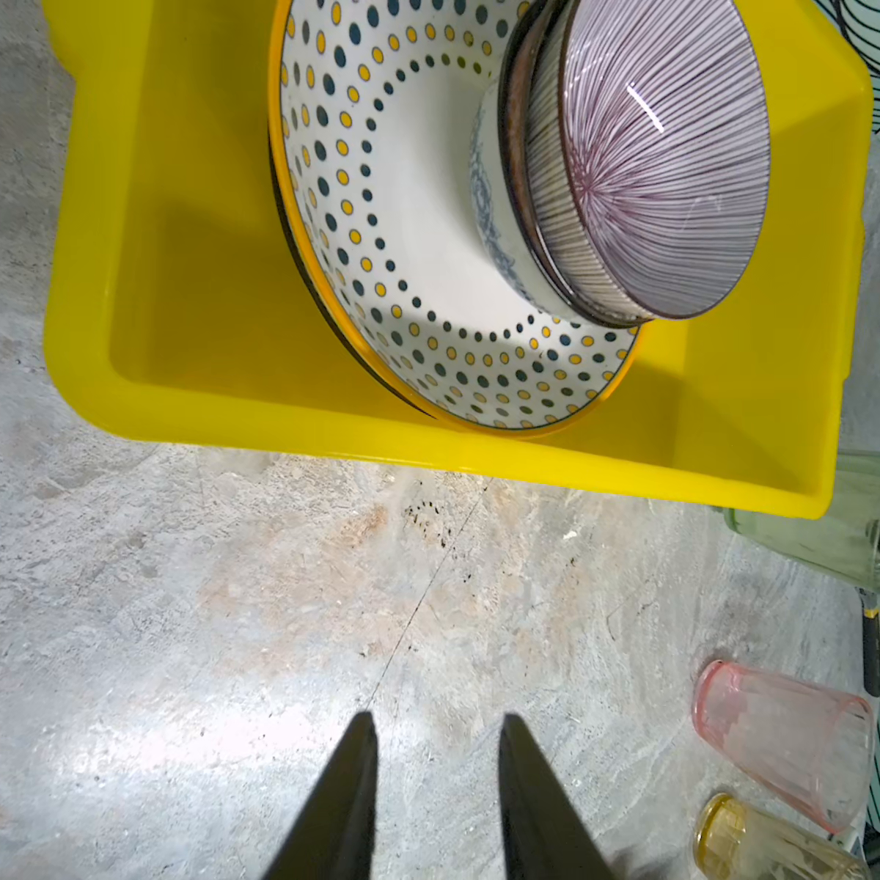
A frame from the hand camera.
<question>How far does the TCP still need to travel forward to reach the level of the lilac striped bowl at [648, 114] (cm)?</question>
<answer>18</answer>
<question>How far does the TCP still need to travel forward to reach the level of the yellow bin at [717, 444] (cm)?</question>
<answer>24</answer>
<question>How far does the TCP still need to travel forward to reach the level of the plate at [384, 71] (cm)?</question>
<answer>18</answer>
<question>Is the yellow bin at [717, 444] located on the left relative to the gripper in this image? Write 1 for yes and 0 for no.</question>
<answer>0</answer>
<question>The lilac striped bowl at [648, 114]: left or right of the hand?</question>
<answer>right</answer>
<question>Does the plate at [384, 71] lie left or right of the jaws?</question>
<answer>left</answer>
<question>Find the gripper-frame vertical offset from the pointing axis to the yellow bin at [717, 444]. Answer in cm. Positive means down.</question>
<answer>6</answer>
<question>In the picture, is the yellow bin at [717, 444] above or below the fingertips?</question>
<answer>above</answer>
